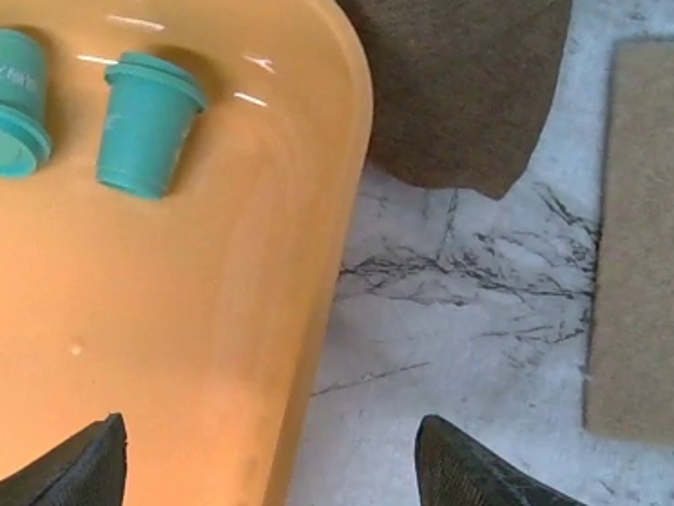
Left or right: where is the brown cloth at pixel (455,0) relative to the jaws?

right

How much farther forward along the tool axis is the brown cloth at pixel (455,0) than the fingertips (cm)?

13.7 cm

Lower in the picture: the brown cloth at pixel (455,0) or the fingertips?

the fingertips

